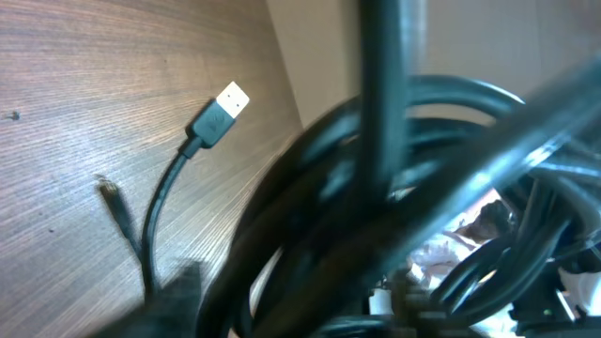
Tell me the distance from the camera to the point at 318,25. 32.8 inches
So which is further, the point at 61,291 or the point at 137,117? The point at 137,117
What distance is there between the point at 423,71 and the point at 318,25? 12.3 inches
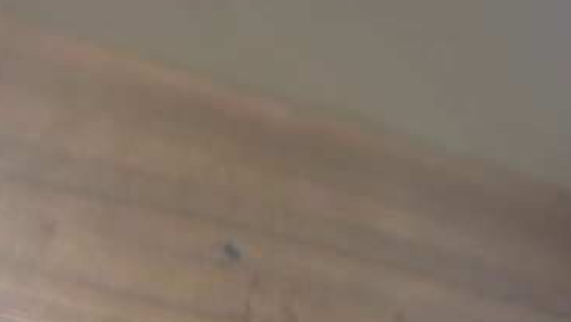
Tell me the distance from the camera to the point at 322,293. 16.9 inches
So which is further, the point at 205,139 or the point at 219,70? The point at 219,70
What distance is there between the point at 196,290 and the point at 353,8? 14.2 inches
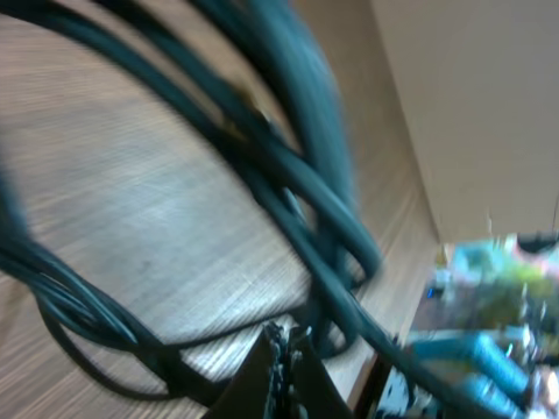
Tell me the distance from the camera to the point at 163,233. 10.8 inches
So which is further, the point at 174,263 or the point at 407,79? The point at 407,79
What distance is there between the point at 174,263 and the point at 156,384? 3.2 inches
